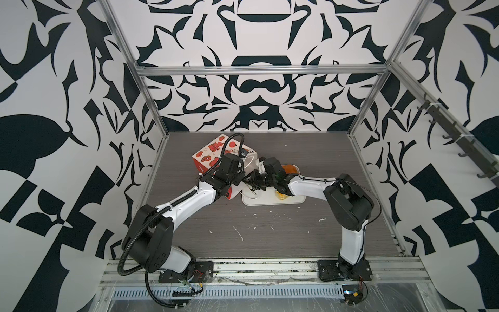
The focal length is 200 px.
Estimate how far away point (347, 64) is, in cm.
95.6
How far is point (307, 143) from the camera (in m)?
1.218
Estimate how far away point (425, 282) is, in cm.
73.1
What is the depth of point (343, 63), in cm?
94.6
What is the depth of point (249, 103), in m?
1.120
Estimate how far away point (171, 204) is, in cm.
47.6
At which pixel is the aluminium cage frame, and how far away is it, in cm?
(386, 68), 93.4 cm
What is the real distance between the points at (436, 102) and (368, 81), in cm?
36.4
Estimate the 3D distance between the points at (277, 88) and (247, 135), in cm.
36.2
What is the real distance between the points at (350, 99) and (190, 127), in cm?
96.6
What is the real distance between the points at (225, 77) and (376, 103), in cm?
81.4
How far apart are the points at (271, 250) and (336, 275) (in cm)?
25.4
